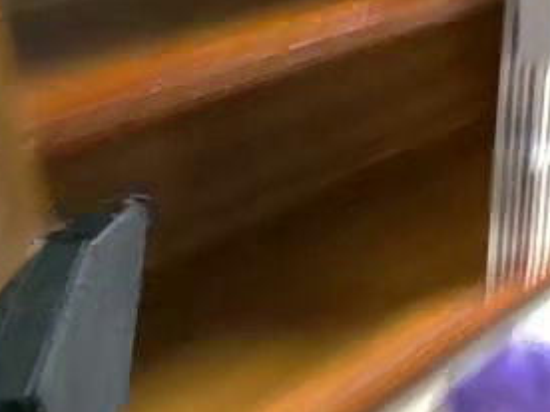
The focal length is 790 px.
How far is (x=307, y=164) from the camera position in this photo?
49.0cm

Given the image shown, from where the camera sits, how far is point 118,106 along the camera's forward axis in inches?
8.60

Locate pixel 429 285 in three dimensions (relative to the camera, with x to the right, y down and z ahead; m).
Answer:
(0.074, 0.038, 0.378)

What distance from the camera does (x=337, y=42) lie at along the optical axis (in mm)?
264

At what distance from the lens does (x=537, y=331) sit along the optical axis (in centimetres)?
34.6

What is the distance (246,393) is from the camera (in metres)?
0.318

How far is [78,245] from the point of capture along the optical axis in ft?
0.302

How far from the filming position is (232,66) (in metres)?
0.238

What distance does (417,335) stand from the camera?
13.51 inches

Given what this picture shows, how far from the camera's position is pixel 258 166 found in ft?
1.534
